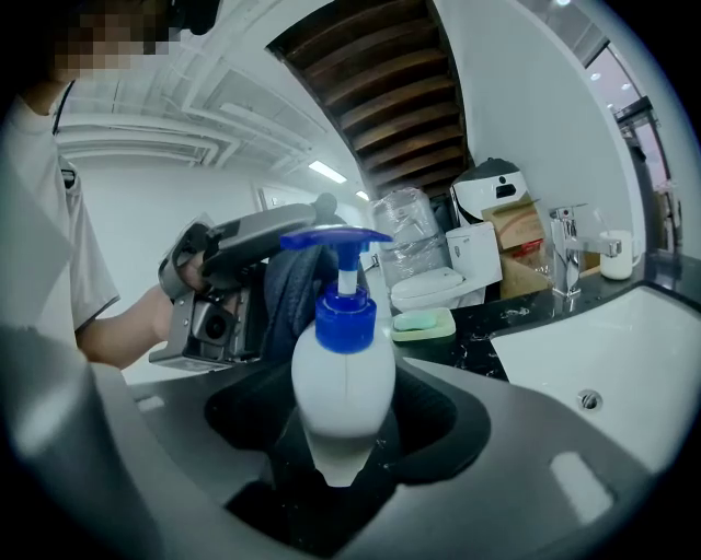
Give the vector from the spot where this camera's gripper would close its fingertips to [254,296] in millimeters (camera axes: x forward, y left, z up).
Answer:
(31, 77, 36)

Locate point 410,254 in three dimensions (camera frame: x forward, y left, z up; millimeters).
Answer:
(1236, -488, 183)

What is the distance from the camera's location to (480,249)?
728mm

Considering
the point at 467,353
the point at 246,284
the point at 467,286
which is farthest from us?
the point at 467,286

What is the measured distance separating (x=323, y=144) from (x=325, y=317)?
9.226 feet

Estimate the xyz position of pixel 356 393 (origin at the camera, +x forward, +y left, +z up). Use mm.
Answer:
(64, -4, -50)

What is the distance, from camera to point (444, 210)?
164.9cm

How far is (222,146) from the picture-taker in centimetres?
123.1

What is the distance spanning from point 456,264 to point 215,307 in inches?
45.66

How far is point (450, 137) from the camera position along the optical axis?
1240 mm

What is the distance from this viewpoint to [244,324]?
0.127 meters

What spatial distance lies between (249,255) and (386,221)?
1263 mm

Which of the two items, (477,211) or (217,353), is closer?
(217,353)

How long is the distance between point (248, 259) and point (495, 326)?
0.370 metres

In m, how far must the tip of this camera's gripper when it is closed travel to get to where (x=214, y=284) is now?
0.122

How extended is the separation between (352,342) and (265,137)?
7.421 feet

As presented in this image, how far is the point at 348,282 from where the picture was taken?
0.067 meters

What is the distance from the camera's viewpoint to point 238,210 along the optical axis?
1661 mm

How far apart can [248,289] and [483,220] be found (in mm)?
1259

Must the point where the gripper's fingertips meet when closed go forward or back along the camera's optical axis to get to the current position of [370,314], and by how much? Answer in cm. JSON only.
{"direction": "back", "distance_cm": 3.8}

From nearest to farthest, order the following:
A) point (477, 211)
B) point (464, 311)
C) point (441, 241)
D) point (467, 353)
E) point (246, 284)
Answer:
point (246, 284) → point (467, 353) → point (464, 311) → point (477, 211) → point (441, 241)

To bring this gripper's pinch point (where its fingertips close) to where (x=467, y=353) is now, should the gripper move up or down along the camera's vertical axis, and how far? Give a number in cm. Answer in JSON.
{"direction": "down", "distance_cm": 6.2}

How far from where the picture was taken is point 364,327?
6.8cm

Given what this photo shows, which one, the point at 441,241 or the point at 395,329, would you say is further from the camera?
the point at 441,241

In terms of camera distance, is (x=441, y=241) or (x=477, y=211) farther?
(x=441, y=241)

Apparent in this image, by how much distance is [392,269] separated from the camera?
4.353 ft

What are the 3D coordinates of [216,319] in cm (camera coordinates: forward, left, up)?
(10.7, 10.1, -3.3)
